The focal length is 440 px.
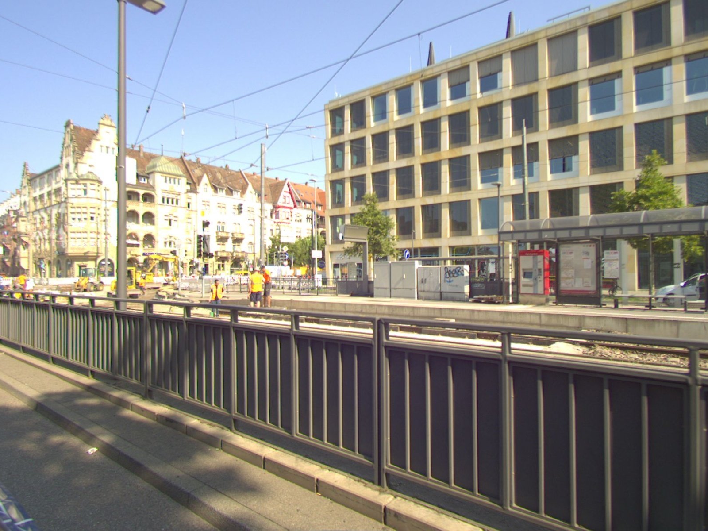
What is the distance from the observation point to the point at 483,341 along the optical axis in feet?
34.4

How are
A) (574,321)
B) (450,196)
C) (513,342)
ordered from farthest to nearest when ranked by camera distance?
(450,196)
(574,321)
(513,342)

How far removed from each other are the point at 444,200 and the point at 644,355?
102ft

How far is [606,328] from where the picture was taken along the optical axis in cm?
1124

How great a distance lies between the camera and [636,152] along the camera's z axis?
99.4 feet

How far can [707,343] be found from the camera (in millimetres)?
9405

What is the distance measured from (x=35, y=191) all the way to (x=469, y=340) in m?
90.3

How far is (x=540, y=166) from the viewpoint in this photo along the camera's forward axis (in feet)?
111

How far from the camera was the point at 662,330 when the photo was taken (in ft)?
34.7

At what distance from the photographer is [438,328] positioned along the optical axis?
11.5 metres

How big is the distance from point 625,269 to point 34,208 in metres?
91.6

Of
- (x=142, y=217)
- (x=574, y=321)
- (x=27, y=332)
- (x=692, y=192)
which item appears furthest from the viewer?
(x=142, y=217)

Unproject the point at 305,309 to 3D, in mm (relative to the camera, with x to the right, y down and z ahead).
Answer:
(-1969, 1767, 17906)

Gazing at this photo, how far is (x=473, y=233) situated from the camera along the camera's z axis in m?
37.0

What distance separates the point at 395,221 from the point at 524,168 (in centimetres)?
1459

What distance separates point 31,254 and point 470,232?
78.7 m

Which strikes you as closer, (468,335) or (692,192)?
(468,335)

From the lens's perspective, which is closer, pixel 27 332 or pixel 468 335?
pixel 27 332

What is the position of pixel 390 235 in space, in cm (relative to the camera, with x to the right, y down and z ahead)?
(285, -231, 3487)

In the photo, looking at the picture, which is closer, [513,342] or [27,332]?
[27,332]

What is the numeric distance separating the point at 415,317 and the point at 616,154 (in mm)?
24430

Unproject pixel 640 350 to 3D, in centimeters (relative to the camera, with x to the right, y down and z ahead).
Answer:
(564, 163, 894)

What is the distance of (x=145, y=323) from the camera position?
10091mm
